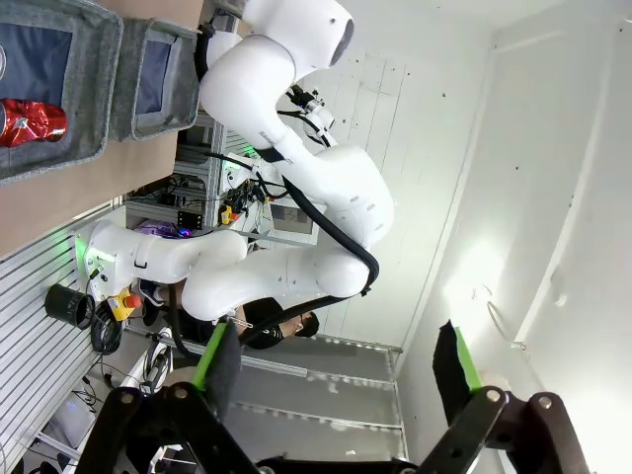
> I want to know how far the spot at 551,267 is from the camera. Tell me briefly.
Depth: 190 cm.
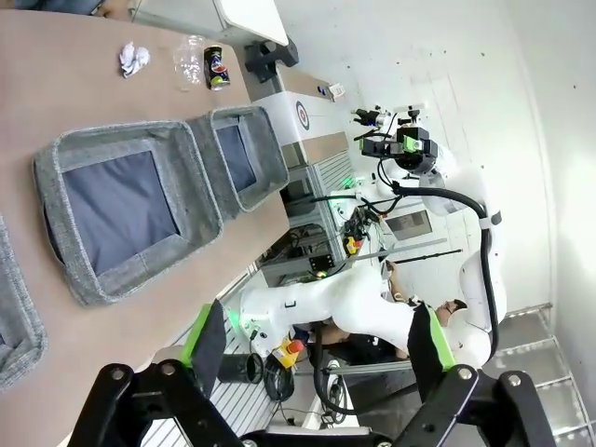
> I want to know how far the spot at 535,79 is from the camera. Tell me briefly.
Depth: 264 cm.
